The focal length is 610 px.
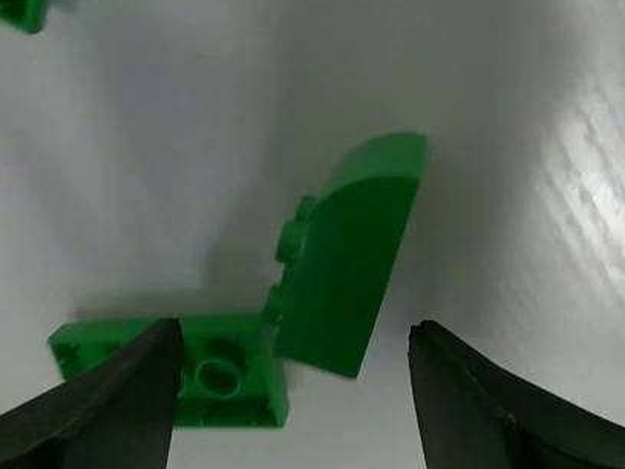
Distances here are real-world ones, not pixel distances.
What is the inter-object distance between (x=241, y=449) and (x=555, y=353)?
0.320ft

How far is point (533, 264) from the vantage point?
0.144 metres

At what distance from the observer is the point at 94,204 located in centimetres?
16.1

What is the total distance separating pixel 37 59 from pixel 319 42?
0.232ft

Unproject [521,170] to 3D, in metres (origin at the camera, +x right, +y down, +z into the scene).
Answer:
(0.047, -0.014, 0.135)

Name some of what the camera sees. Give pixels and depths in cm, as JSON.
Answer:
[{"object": "white table", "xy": [601, 98], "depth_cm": 12.6}]

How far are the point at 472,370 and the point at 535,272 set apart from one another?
0.049 m

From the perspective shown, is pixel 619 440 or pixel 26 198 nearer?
pixel 619 440

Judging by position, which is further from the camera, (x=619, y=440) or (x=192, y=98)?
(x=192, y=98)

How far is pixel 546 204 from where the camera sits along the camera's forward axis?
0.137 m

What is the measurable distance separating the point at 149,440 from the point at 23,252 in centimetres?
8.5

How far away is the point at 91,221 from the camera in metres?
0.163

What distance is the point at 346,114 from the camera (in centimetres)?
13.8

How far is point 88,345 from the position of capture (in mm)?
168

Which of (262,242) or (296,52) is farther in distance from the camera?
(262,242)

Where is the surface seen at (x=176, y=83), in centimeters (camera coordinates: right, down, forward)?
(-3.2, -3.6, 14.3)

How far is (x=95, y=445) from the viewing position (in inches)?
3.36

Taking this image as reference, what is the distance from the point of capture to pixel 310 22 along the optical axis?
13.1 centimetres
